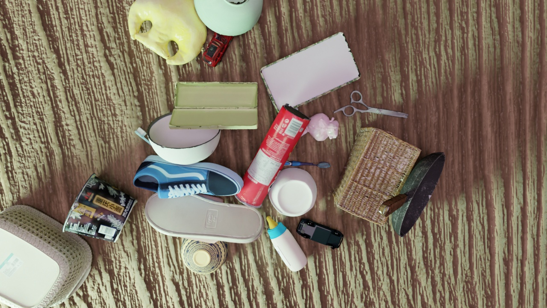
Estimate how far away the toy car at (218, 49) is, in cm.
86.8
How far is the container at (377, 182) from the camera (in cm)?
87.8
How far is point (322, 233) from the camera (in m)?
0.918
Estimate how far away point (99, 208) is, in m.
0.812
